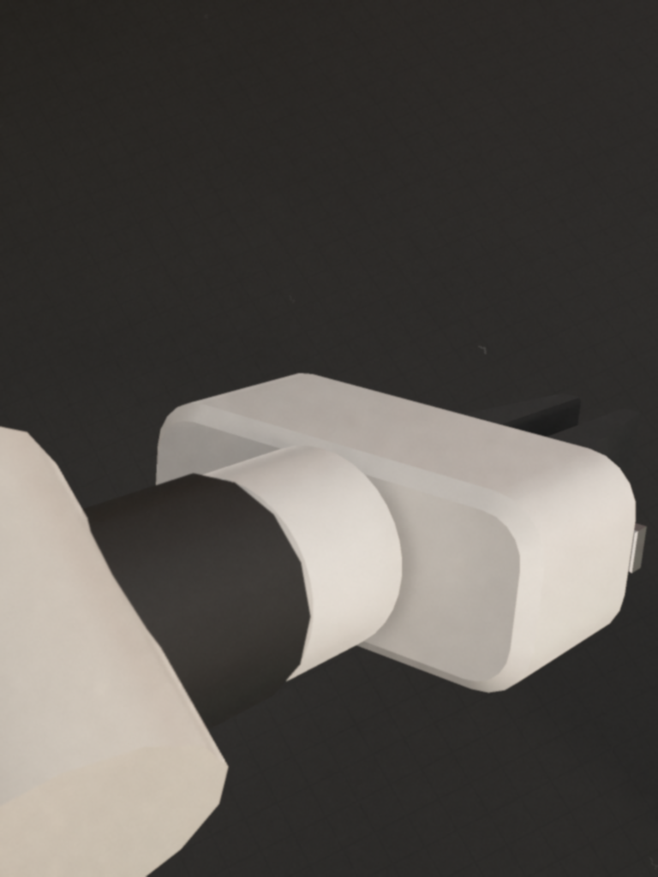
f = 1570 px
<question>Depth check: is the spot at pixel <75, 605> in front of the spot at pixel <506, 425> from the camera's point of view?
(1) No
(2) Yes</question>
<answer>2</answer>
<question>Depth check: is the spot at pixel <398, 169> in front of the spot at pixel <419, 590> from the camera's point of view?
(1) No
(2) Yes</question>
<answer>1</answer>
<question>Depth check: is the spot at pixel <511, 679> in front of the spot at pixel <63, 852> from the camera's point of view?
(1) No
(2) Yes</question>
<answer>1</answer>
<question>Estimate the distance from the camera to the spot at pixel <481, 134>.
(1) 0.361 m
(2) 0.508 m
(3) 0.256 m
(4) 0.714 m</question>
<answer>4</answer>
